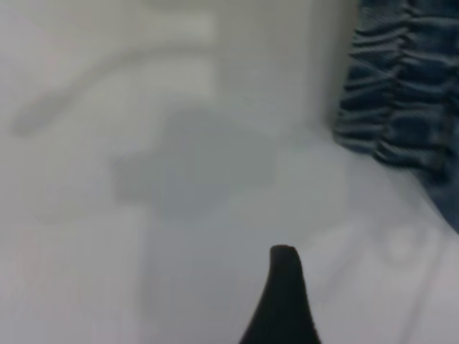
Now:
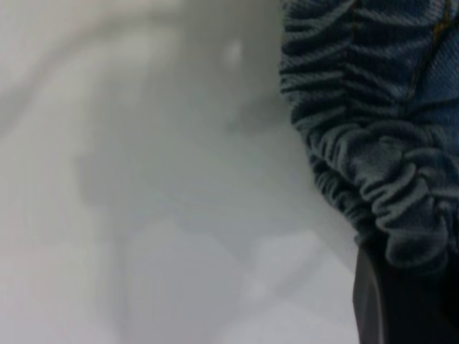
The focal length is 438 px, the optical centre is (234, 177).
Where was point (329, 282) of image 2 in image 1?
[381, 183]
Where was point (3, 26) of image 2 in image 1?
out of view
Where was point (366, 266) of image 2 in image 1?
on the gripper
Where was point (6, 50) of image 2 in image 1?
out of view
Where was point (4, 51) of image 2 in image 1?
out of view
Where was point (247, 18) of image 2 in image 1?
out of view
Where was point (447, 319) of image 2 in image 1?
on the gripper
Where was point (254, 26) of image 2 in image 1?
out of view
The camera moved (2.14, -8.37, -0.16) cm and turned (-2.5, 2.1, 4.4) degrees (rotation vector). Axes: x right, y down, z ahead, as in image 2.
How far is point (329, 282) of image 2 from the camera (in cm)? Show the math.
Same point in image 1: (381, 183)
Lens distortion: small
Corrected for the turn = (381, 183) rotated by (2.5, -2.1, -4.4) degrees = (363, 153)
Parallax in y = 153 − 282 = -129 px
Pixels from centre = 153 − 177 = -24 px
Depth = (focal length × move down − pixels from centre × move ahead) / parallax = (438 × (-8.37) − (-24) × (-0.16)) / (-129) = (-3666.06 − 3.84) / (-129) = -3669.9 / (-129) = 28.4 cm
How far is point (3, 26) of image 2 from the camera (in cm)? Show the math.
Same point in image 1: out of view, so can't triangulate
Depth by eye ≈ 22.2 cm
